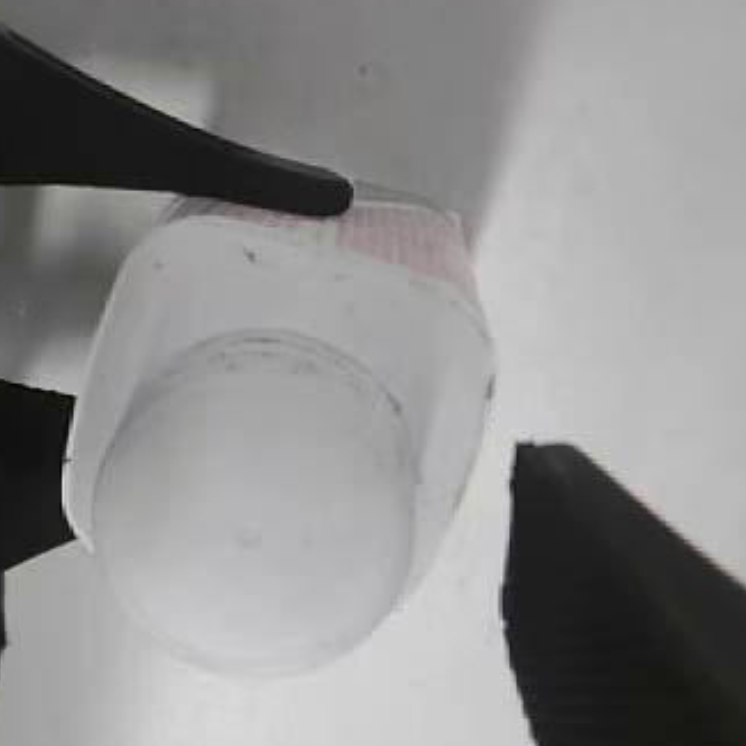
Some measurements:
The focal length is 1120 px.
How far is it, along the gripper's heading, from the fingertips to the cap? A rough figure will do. About 9mm, forward only.
